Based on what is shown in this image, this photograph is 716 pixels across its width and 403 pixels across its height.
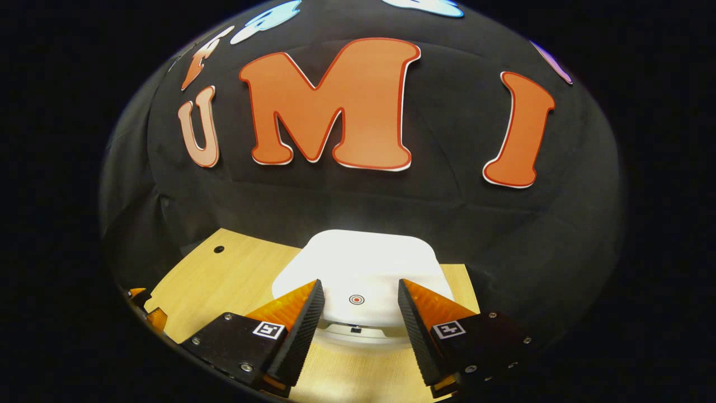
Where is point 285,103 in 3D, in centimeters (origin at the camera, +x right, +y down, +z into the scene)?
(-13.7, -21.7, 25.8)

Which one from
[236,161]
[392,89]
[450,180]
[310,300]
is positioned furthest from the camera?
[236,161]

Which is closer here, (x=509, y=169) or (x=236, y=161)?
(x=509, y=169)

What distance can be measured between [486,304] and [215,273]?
1.045 meters

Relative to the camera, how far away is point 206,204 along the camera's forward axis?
1.903 ft

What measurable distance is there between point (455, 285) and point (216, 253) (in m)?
0.911

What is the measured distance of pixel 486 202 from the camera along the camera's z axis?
33.1 cm

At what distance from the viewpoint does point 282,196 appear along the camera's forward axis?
0.438 metres

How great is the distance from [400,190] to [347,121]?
186 mm

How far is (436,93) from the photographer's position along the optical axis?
21.3cm

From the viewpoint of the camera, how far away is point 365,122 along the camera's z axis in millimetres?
269

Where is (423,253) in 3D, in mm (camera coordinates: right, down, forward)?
(98, 82, 255)

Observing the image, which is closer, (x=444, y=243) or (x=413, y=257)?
(x=413, y=257)

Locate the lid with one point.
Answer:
[363,258]

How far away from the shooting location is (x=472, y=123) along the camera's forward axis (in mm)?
231

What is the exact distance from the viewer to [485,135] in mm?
238

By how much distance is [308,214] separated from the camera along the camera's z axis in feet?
1.529
